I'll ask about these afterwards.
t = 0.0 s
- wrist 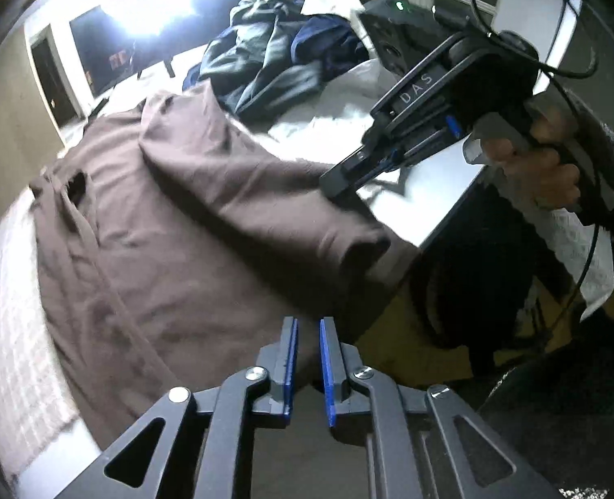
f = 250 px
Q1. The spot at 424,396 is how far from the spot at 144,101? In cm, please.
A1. about 55.0 cm

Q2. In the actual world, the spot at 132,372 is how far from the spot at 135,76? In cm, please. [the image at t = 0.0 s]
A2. about 79.9 cm

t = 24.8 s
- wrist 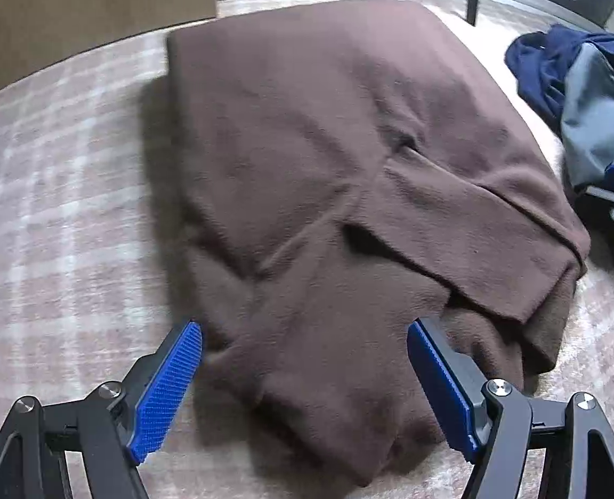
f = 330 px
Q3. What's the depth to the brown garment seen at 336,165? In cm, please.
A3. about 16.3 cm

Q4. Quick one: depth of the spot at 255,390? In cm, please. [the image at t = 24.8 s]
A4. about 13.2 cm

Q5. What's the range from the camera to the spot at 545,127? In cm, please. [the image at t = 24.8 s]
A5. about 25.4 cm

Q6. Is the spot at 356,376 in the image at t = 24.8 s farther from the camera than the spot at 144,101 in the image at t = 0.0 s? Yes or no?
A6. no

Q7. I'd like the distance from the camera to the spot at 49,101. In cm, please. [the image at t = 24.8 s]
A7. about 22.2 cm

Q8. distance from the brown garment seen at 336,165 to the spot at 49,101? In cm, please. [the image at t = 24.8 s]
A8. about 29.2 cm

